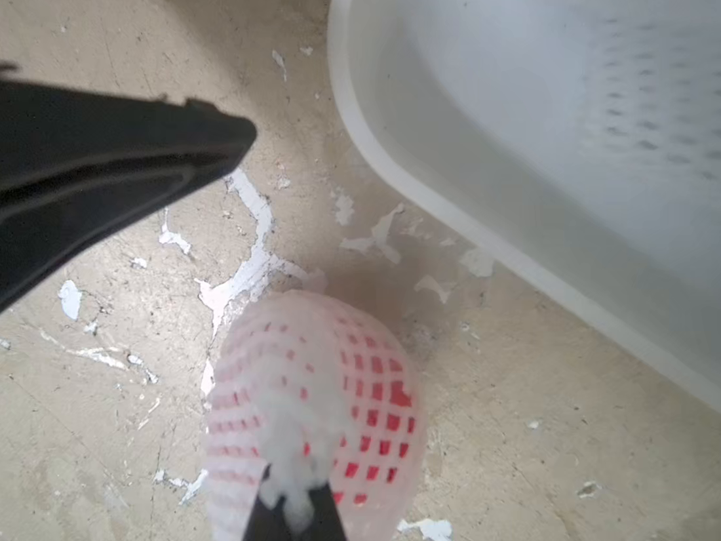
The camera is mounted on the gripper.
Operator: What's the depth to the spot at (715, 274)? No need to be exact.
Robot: 21cm
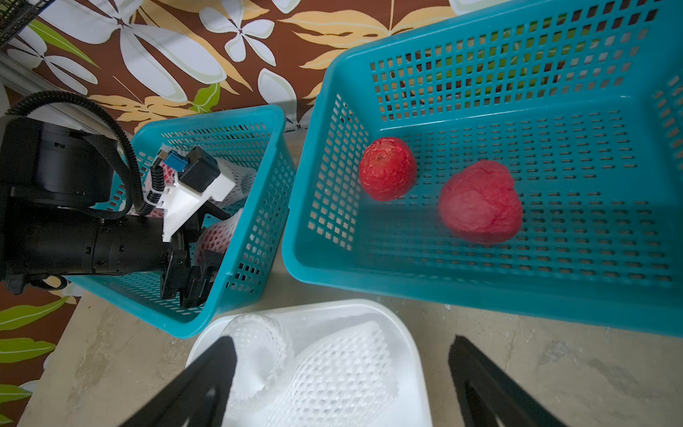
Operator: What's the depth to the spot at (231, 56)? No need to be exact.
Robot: 35cm
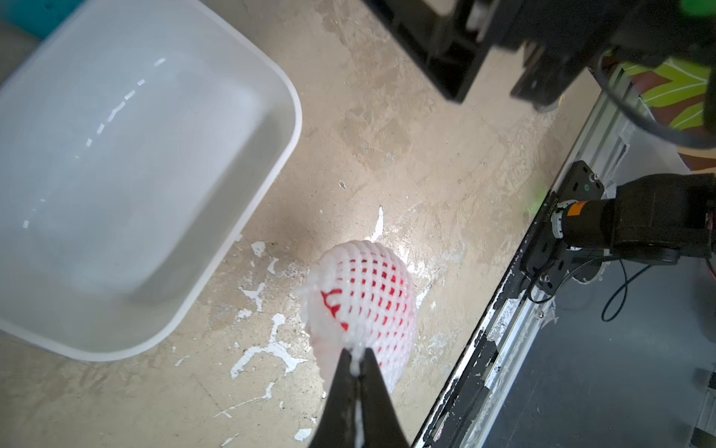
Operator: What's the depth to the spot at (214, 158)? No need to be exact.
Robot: 25cm
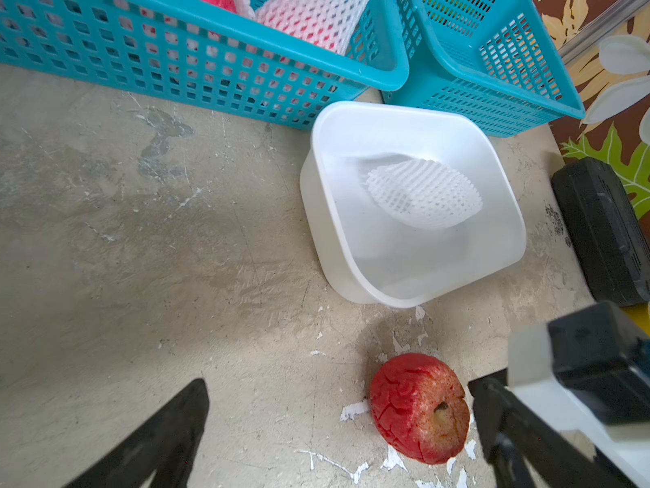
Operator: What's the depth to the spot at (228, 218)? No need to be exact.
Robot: 22cm
